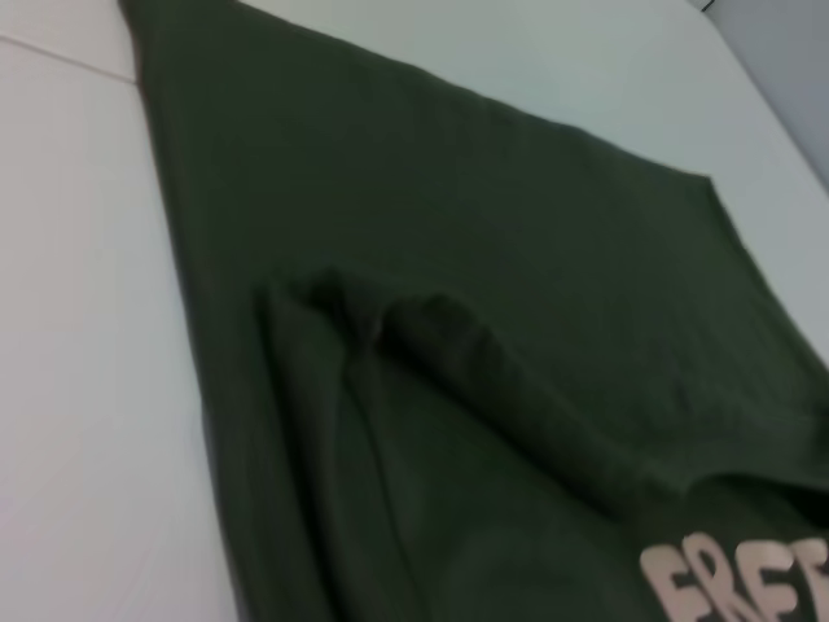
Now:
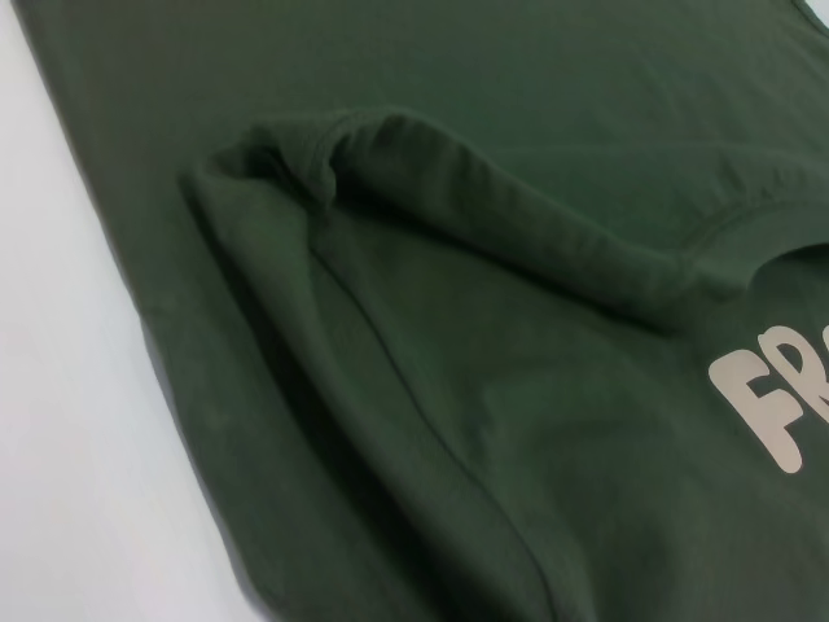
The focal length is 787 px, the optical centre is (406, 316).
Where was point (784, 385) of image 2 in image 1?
[698, 584]
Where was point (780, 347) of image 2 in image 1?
[700, 552]
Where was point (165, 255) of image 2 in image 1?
[231, 353]
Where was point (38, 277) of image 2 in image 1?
[130, 347]
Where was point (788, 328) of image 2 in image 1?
[709, 537]
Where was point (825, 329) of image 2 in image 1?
[738, 547]
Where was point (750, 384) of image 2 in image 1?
[672, 576]
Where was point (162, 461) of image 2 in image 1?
[198, 526]
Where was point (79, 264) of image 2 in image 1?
[163, 344]
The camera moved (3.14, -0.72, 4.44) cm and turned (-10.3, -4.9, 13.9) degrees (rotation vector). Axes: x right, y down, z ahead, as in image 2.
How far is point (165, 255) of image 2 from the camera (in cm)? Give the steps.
In image 1: (231, 353)
Lens distortion: small
With the camera's turn undone = (231, 353) rotated by (10.3, 4.9, -13.9) degrees = (296, 245)
Disparity in x = 296 − 165 = 131 px
Pixels from centre = 296 − 406 = -110 px
Depth = (focal length × move right − pixels from centre × move ahead) ÷ disparity = (787 × 3.14 − (-110) × 4.44) ÷ 131 = (2471.18 − (-488.4)) ÷ 131 = 2959.58 ÷ 131 = 22.6 cm
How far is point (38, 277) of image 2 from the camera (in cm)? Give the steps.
In image 1: (130, 347)
Lens distortion: small
With the camera's turn undone = (130, 347) rotated by (10.3, 4.9, -13.9) degrees = (201, 263)
Disparity in x = 201 − 38 = 163 px
Pixels from centre = 201 − 406 = -205 px
Depth = (focal length × move right − pixels from centre × move ahead) ÷ disparity = (787 × 3.14 − (-205) × 4.44) ÷ 163 = (2471.18 − (-910.2)) ÷ 163 = 3381.38 ÷ 163 = 20.7 cm
